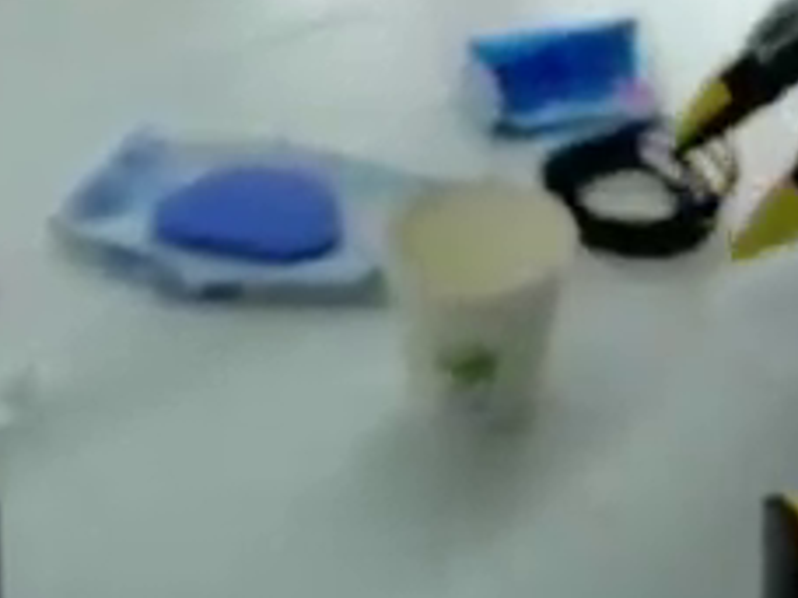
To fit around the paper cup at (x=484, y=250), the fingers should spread 5.8 cm.
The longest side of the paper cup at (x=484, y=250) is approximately 8.9 cm.
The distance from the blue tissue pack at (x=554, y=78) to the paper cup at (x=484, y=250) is 28.1 cm.
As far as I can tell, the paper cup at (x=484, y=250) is 26.3 cm from the camera.
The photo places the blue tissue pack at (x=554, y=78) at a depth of 50.8 cm.
